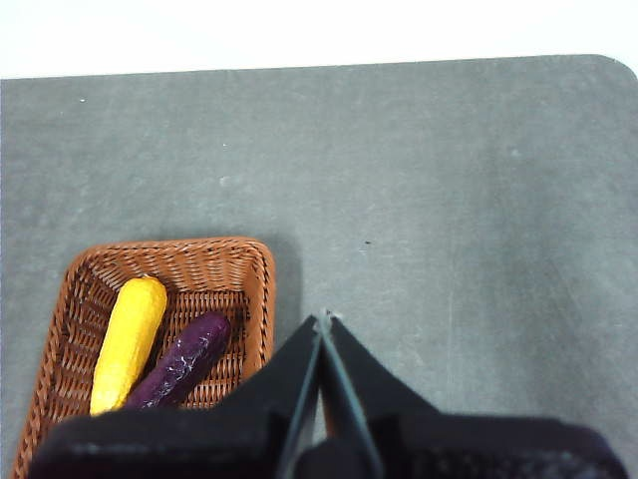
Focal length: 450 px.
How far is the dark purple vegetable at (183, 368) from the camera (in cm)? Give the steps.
Real size ≈ 3.7 cm
Opposite edges: (166, 353), (198, 382)
Size in the image = sqrt((198 - 166)^2 + (382 - 353)^2) = 43 px
Depth = focal length * real size / size in the image = 450 * 3.7 / 43 = 38.7 cm
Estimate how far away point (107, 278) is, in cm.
44.0
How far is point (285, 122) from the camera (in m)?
0.58
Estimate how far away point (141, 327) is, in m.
0.40
